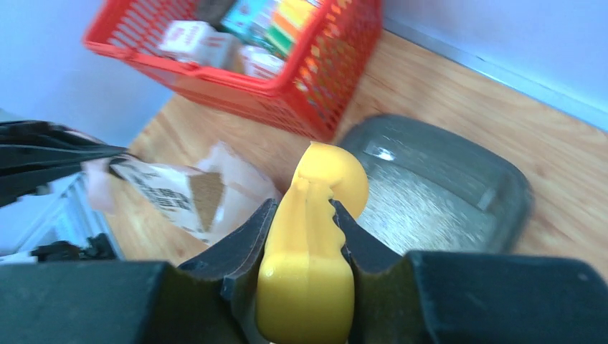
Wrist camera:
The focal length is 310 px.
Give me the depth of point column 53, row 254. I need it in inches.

around 20.9in

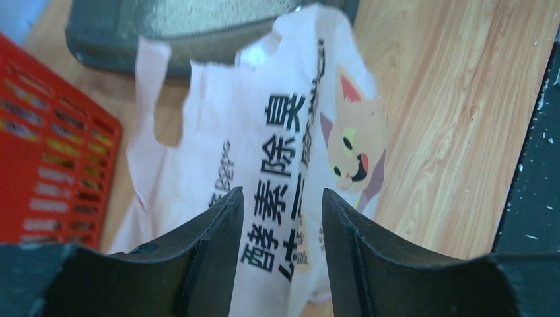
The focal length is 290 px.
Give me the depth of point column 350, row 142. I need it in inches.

around 8.9in

